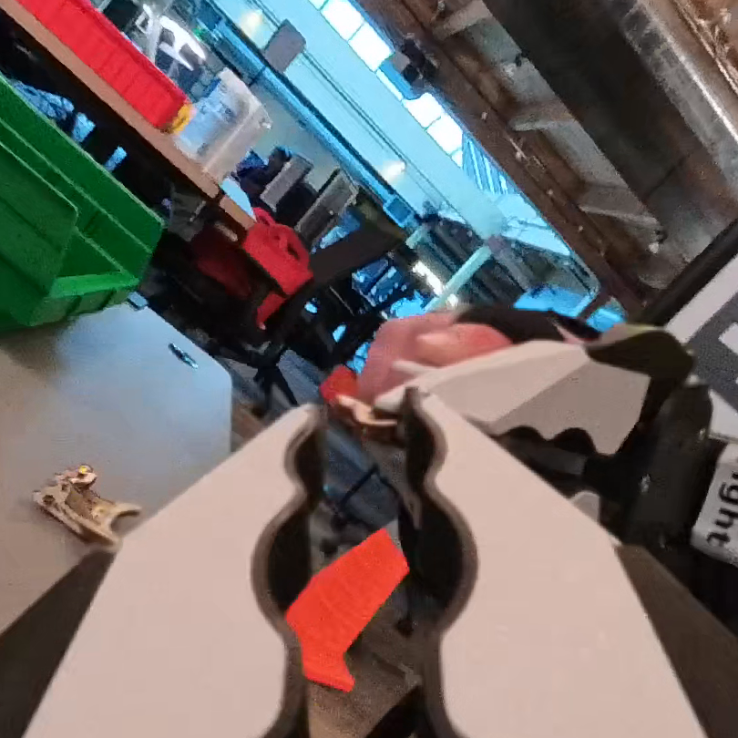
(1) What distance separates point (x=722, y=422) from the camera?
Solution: Roughly 659 mm from the viewpoint.
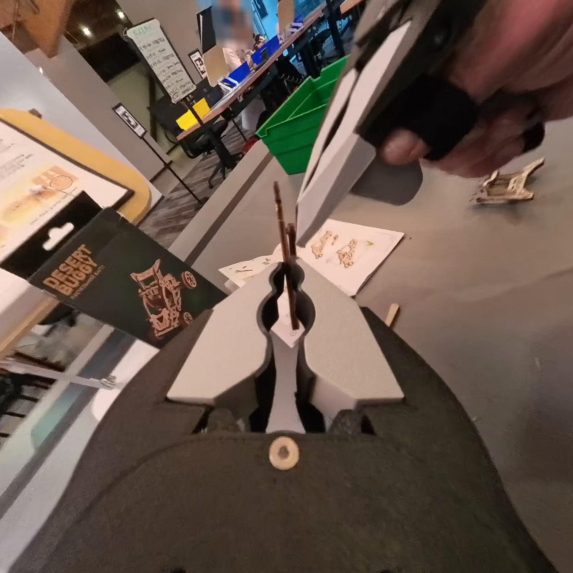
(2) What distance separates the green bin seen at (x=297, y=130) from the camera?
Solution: Roughly 412 mm from the viewpoint.
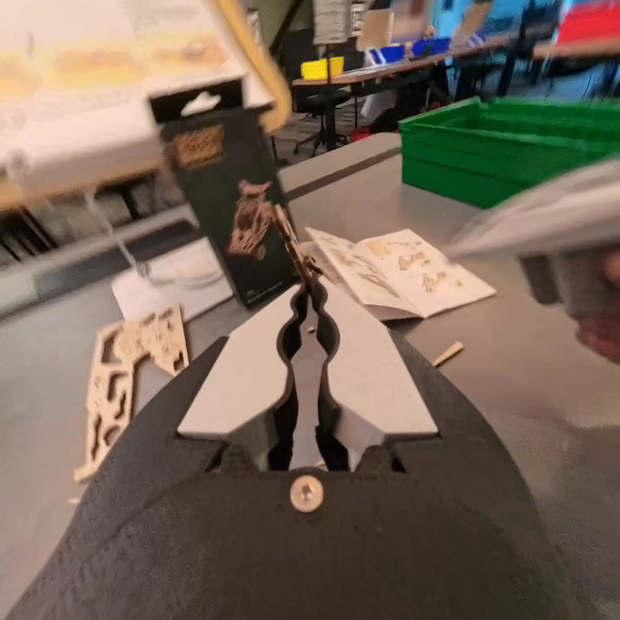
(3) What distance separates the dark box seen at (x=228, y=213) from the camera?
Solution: Roughly 261 mm from the viewpoint.
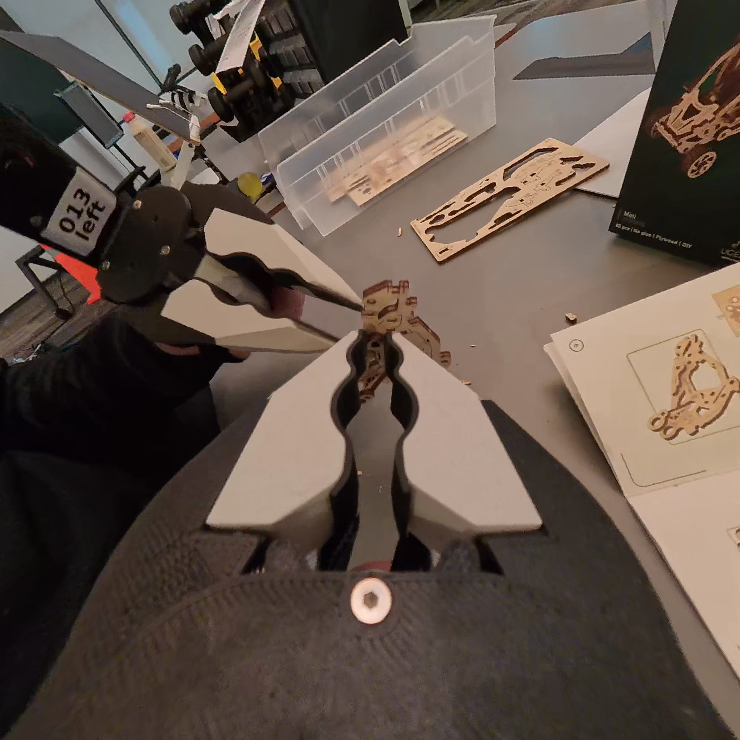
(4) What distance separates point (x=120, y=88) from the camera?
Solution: Roughly 746 mm from the viewpoint.
